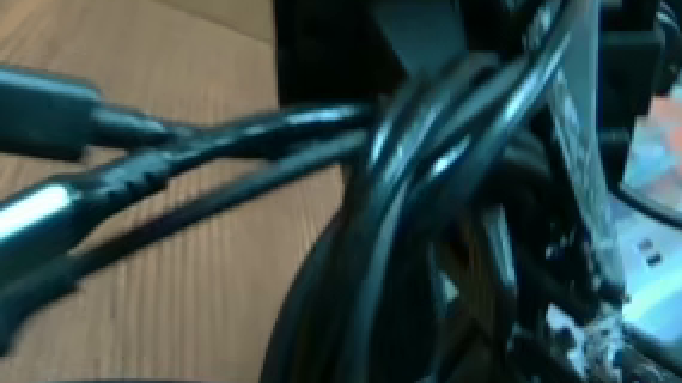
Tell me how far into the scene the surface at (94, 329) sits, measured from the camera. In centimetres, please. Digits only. 52.4
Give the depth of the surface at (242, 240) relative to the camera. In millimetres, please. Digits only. 660
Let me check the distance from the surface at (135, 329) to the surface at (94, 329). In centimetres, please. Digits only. 2.9
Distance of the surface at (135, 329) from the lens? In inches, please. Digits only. 21.3
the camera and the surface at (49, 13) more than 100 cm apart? no
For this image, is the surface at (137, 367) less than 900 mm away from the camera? yes
